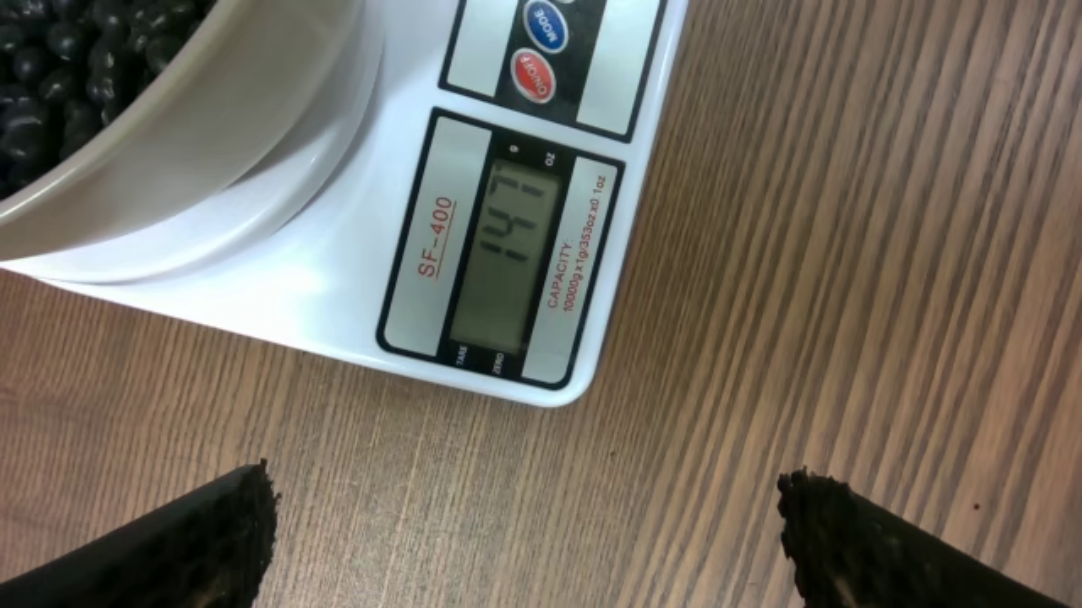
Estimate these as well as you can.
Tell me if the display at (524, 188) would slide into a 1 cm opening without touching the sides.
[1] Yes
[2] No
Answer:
[2]
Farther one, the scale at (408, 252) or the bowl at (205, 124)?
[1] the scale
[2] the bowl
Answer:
[1]
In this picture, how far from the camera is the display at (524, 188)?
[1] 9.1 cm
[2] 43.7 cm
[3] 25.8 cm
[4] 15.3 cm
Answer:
[4]
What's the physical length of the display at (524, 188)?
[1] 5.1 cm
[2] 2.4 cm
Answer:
[1]
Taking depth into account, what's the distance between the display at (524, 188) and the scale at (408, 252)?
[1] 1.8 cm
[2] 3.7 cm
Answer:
[2]
